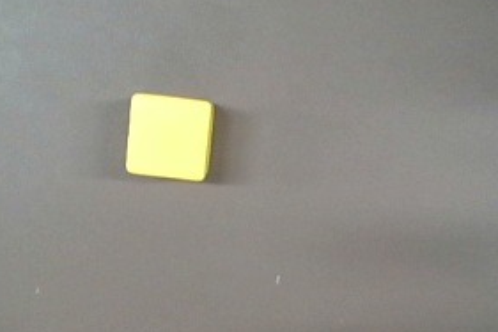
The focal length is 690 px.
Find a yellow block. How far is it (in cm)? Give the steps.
Location: (169, 126)
Endpoints: (128, 133), (209, 141)
Apparent size = sqrt((209 - 128)^2 + (141 - 133)^2) = 81 px
Real size ≈ 5.0 cm
Depth = focal length * real size / apparent size = 690 * 5.0 / 81 = 42.6 cm
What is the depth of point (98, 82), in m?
0.465
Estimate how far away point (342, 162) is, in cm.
47.6
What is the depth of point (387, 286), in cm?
49.2
